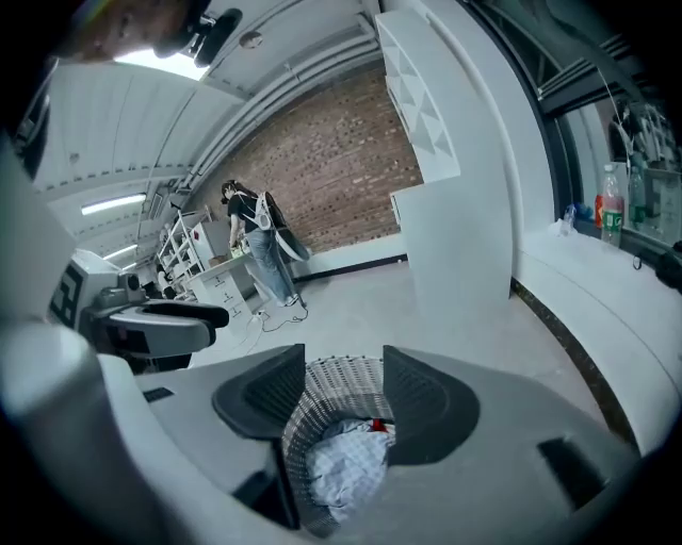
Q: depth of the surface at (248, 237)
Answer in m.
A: The depth is 1.53 m.
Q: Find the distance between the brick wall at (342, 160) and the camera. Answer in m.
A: Its depth is about 1.69 m.
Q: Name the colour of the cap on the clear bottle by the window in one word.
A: Pink
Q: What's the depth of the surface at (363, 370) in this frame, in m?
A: Looks like 0.33 m.
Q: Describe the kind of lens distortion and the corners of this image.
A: Fisheye distortion with dark corners.
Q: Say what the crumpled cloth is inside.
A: The crumpled cloth is inside a woven basket.
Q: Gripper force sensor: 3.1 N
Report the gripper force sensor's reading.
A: The gripper force sensor reads 3.1 N.
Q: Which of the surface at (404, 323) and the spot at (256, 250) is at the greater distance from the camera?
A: The spot at (256, 250) lies farther out.
